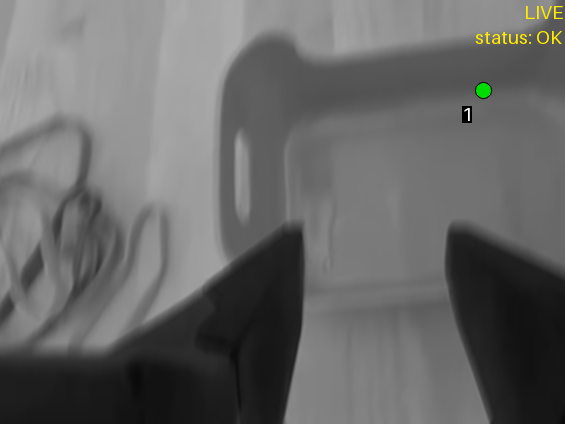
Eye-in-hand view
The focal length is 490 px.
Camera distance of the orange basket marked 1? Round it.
22cm
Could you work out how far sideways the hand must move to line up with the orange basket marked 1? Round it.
right by 6cm
